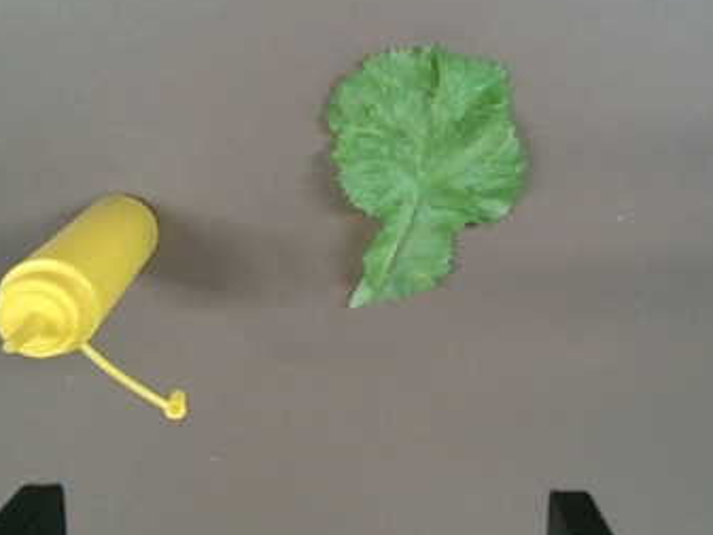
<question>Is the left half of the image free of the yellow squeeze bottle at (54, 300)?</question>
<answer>no</answer>
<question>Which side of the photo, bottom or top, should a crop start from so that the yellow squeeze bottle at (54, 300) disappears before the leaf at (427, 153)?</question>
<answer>bottom</answer>
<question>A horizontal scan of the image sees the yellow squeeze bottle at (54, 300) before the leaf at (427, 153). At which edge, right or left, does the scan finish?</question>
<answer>right</answer>
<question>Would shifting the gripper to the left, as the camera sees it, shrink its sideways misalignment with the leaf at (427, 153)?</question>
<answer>no</answer>
